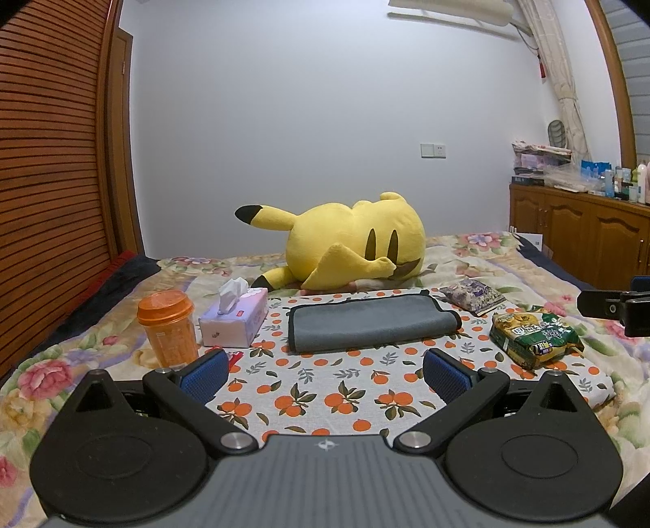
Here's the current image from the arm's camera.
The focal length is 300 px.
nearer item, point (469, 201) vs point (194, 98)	point (194, 98)
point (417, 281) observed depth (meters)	0.82
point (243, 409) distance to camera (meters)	0.36
